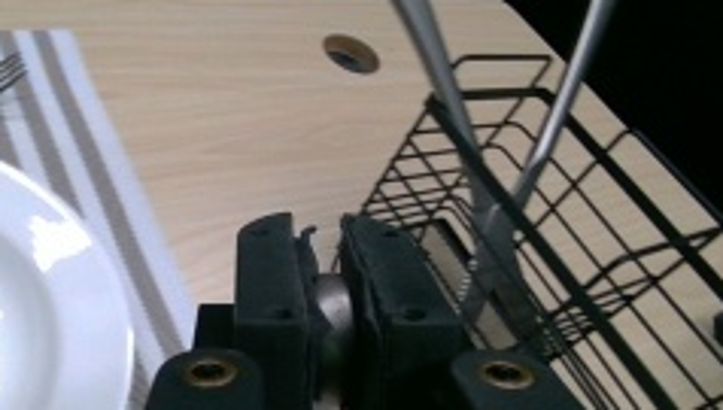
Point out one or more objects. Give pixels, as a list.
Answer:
- basket [590,299]

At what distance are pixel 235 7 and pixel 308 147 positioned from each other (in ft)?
0.503

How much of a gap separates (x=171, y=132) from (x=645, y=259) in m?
0.353

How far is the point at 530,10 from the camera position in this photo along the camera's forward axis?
1.659m

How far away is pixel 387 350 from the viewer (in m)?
0.080

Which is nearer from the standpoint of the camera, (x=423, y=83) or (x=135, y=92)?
(x=135, y=92)

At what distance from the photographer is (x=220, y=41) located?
483mm

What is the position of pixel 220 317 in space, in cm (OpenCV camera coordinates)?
(-1.9, 1.5, 8.7)

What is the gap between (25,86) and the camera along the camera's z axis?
37.6 centimetres

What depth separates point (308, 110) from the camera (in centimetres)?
47.1

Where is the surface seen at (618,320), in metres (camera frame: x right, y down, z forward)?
(0.163, 0.075, 0.450)

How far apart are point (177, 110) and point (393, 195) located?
0.151 meters

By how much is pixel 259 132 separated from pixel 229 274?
121 millimetres

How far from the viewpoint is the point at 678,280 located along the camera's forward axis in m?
0.514

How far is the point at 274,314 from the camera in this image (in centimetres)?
8.0

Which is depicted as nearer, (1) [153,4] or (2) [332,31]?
(1) [153,4]

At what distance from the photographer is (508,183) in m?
0.505

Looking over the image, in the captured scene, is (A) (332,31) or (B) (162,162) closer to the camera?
(B) (162,162)
